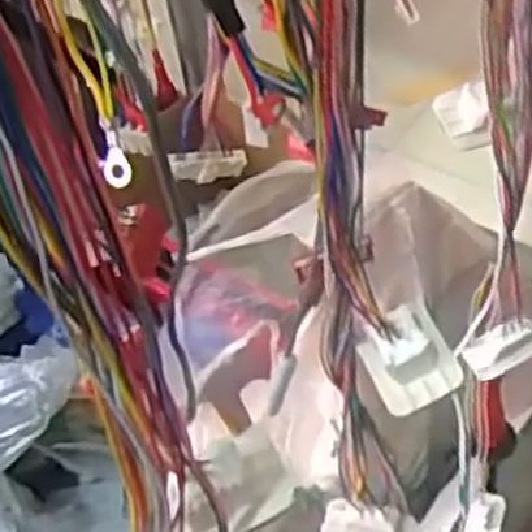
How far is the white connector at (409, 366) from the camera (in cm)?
33.4
